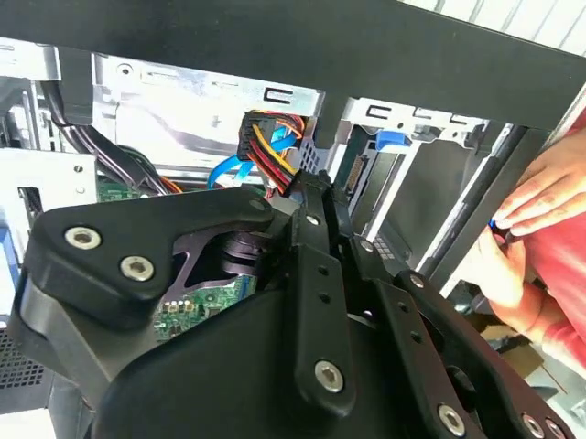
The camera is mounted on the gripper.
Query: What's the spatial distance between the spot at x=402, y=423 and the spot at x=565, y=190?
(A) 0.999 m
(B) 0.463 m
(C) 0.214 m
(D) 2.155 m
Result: B
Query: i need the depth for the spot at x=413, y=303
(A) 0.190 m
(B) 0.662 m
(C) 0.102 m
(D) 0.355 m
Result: C
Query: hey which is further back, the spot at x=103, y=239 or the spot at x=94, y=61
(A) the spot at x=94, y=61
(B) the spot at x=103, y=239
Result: A
